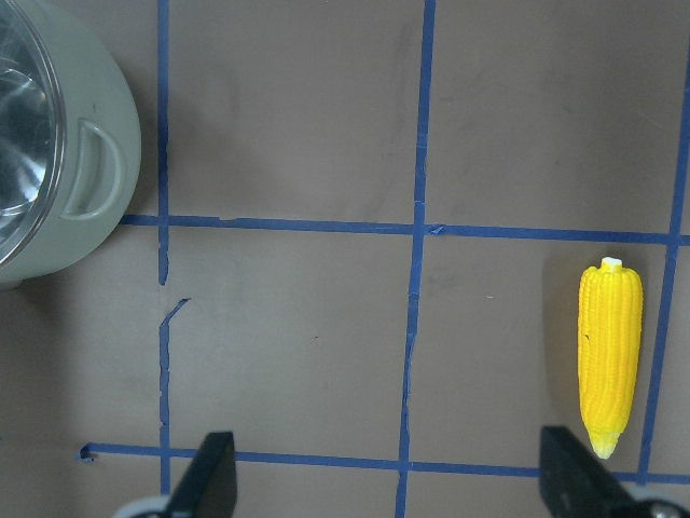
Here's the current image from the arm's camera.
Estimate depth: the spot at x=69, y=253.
~39.7 cm
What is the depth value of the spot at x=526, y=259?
~47.0 cm
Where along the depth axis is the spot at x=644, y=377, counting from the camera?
~48.1 cm
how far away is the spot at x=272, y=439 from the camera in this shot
~50.6 cm
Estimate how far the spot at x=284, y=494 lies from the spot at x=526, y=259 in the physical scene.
~33.8 cm
